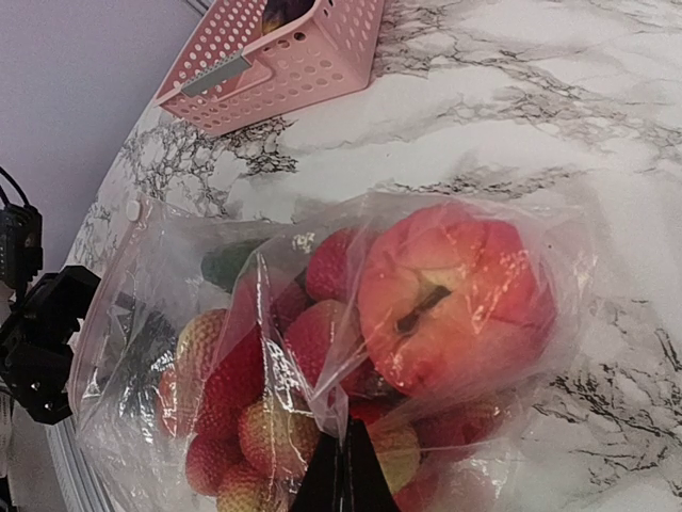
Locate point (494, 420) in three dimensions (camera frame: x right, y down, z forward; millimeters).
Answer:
(69, 71, 134)

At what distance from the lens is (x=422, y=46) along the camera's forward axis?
252 millimetres

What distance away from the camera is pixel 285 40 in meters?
0.220

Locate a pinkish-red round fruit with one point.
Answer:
[453, 299]

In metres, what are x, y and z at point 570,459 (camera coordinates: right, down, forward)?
(0.100, 0.086, 0.115)

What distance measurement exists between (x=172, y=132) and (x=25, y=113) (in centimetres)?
39.9

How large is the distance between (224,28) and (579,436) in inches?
19.51

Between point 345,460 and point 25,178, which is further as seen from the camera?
point 25,178

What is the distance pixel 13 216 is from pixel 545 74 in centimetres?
34.5

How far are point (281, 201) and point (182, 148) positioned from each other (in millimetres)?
233

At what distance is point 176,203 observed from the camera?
0.378 meters

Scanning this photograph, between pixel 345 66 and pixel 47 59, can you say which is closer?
pixel 345 66

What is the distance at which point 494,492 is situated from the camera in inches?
4.99

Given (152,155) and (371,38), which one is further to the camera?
(152,155)

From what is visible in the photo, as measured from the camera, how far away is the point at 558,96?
0.571 ft

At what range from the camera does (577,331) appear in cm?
13.4

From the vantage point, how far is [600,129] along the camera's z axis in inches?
6.05

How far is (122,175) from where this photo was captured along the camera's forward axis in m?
0.553
